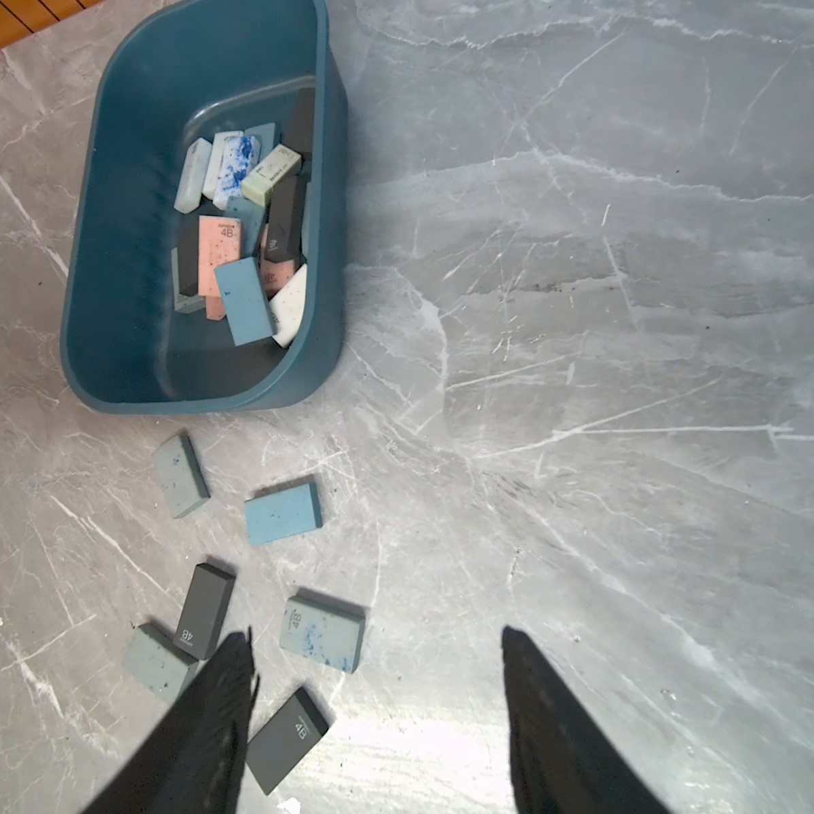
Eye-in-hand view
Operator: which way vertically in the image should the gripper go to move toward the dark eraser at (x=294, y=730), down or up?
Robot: Down.
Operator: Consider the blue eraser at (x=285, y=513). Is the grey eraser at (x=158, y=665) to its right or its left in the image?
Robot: Left.
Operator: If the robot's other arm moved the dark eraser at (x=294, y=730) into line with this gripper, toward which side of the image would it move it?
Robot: Right.
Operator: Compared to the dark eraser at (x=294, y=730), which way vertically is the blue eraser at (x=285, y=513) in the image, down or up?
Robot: Up.
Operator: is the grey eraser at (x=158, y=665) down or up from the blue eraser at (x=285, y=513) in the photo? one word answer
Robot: Down.
